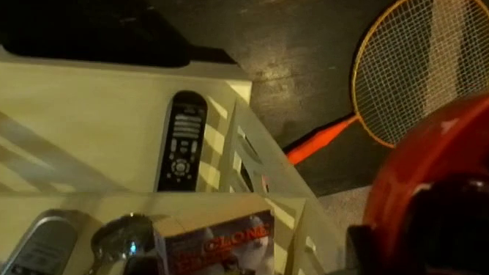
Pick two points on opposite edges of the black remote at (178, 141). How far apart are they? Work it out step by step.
Actual size ≈ 5.4 cm
Opposite edges: (165, 139), (202, 145)
Size in pixels = √((202 - 165)² + (145 - 139)²) = 37 px
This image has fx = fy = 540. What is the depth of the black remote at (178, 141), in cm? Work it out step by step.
Depth = focal length · actual size / size in pixels = 540 · 5.4 / 37 = 78.8 cm
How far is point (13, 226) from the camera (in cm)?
46.4
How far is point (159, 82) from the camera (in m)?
0.782
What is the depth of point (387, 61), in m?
0.975
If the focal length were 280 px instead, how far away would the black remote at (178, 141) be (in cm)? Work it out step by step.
Depth = focal length · actual size / size in pixels = 280 · 5.4 / 37 = 40.9 cm
